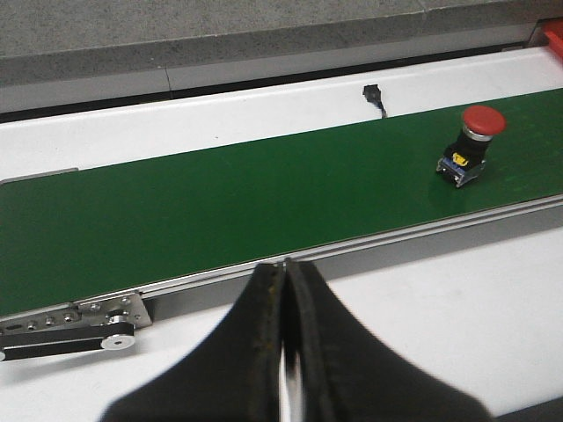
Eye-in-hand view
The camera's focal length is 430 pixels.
Estimate the camera-relative 3D coordinates of the small black connector. Units: cm. Axes: x right, y down, z forward.
(13.0, -14.3, 62.5)
Give me the signed offset of the red button from the camera along each of the axes x right, y down, z forward, in cm.
(17.8, -6.5, 38.7)
